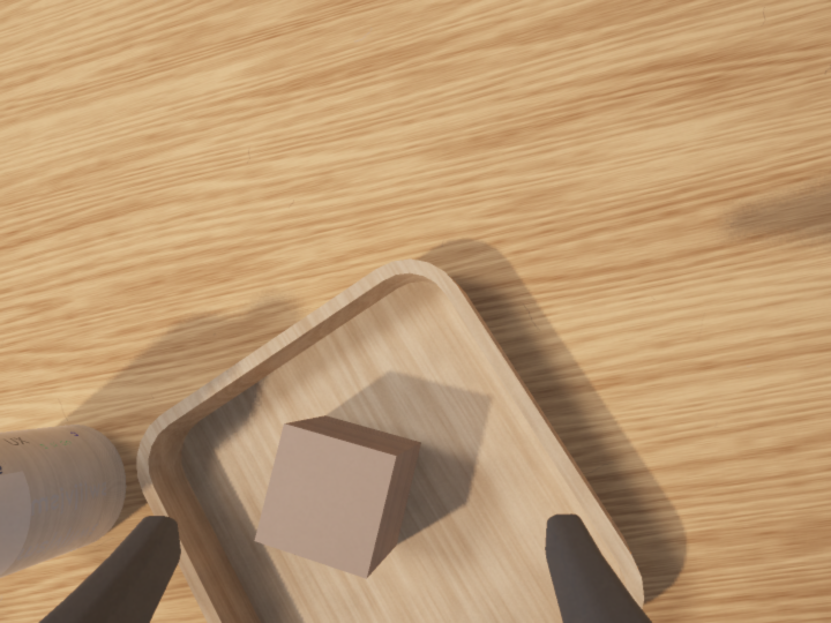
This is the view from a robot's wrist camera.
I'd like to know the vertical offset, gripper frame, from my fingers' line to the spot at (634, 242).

0.6 inches up

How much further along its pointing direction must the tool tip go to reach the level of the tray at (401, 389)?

around 7.1 inches

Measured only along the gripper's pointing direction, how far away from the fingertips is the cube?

around 4.9 inches

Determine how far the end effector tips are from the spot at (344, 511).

around 5.7 inches

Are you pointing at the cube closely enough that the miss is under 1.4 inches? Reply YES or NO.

NO

